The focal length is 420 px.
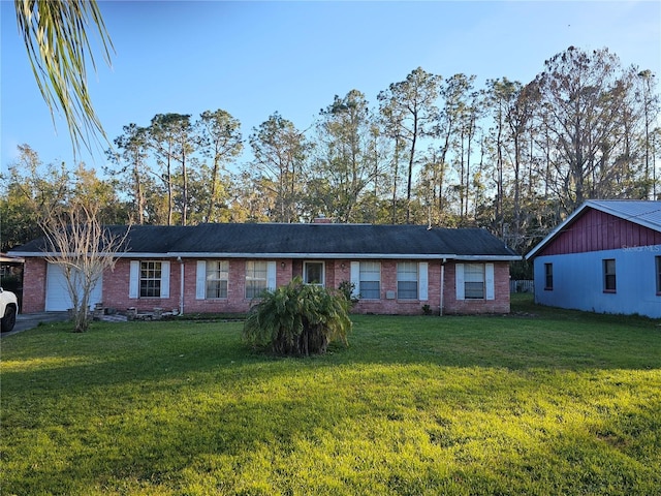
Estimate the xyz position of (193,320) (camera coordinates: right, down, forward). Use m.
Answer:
(-4.61, 2.45, 14.03)

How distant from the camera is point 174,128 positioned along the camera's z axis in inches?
1390

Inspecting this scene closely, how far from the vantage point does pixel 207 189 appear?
122 feet

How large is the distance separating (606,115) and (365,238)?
1853cm

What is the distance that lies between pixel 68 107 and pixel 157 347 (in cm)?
776

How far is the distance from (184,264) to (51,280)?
541 centimetres

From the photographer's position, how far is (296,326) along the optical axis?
7.29 m

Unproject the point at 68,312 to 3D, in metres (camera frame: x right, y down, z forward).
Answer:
(-9.23, 2.28, 14.69)

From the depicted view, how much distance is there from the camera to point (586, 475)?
10.6 feet

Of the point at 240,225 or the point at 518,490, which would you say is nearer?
the point at 518,490

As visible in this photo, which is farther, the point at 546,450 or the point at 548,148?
the point at 548,148

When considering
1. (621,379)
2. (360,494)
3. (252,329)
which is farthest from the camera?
(252,329)

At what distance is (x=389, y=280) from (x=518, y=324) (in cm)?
531

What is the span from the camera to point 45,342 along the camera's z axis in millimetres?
9133

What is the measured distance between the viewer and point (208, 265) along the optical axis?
16.2 metres

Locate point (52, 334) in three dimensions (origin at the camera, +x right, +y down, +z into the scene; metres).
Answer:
(-6.95, 2.15, 10.40)

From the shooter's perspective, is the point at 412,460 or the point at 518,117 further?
the point at 518,117

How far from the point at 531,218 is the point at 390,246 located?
21326 millimetres

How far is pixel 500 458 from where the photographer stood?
3.49 metres

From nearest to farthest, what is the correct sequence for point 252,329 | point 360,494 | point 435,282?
point 360,494 < point 252,329 < point 435,282

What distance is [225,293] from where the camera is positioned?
16.1m

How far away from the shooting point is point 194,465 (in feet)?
11.1

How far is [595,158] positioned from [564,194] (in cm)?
339
